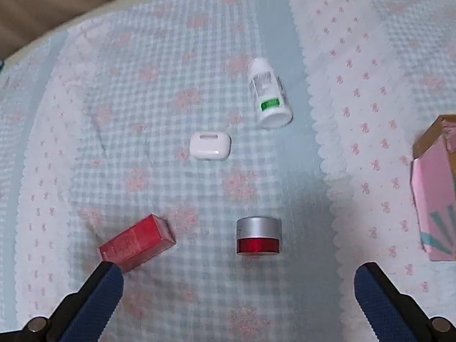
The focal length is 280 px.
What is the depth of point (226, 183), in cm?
36.8
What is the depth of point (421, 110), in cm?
34.1
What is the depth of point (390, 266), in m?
0.30
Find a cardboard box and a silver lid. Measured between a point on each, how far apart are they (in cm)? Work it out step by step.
Cardboard box: at (147, 237), depth ≈ 33.2 cm
Silver lid: at (267, 228), depth ≈ 30.6 cm
Difference across the image ≈ 14.8 cm
Depth difference = 33.2 - 30.6 = 2.6 cm
Distance = √(difference across the image² + depth difference²) = √(14.8² + 2.6²) = 15.0 cm
